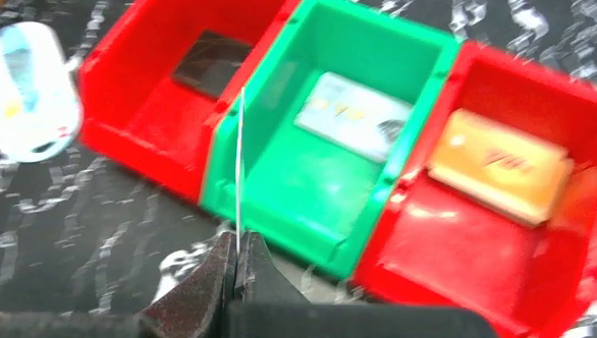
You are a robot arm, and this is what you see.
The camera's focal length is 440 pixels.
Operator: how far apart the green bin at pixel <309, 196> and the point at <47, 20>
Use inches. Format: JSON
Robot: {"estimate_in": 13.2}
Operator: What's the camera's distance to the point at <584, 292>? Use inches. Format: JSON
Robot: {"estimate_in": 9.8}
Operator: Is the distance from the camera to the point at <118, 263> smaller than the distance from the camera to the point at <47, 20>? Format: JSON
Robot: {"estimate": true}
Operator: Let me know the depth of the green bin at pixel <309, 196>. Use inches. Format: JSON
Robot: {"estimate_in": 13.9}
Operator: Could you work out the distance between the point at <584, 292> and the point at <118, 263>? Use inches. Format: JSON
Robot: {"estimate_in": 12.1}
